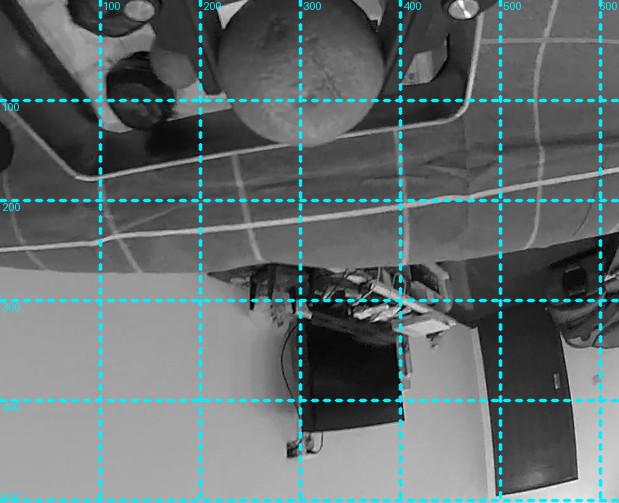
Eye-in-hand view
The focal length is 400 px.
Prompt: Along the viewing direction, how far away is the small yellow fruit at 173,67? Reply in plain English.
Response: The camera is separated from the small yellow fruit at 173,67 by 0.15 meters.

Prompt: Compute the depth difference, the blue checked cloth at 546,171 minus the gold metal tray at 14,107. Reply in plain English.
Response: Relative to the gold metal tray at 14,107, the blue checked cloth at 546,171 is further back by 0.08 meters.

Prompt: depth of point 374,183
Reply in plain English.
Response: From the lens, point 374,183 is about 0.21 meters away.

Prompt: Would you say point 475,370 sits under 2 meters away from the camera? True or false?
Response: false

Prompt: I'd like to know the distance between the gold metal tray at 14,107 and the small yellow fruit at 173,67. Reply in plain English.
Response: The gold metal tray at 14,107 and the small yellow fruit at 173,67 are 0.08 meters apart.

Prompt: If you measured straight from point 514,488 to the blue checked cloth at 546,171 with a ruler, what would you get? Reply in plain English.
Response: Point 514,488 and the blue checked cloth at 546,171 are 4.49 meters apart.

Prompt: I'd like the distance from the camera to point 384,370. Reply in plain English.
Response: Point 384,370 lies at roughly 1.86 meters from the camera.

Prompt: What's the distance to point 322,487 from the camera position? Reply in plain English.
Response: Measured from the camera, point 322,487 is 1.50 meters away.

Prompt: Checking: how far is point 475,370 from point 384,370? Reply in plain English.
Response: In the real scene, point 475,370 and point 384,370 are separated by 2.53 meters, point to point.

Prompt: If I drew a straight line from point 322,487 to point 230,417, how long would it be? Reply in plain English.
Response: Taking depth into account, point 322,487 and point 230,417 are 0.62 meters apart.

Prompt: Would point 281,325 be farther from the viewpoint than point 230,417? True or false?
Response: true

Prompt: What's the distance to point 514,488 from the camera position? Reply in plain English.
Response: Point 514,488 lies at roughly 3.21 meters from the camera.

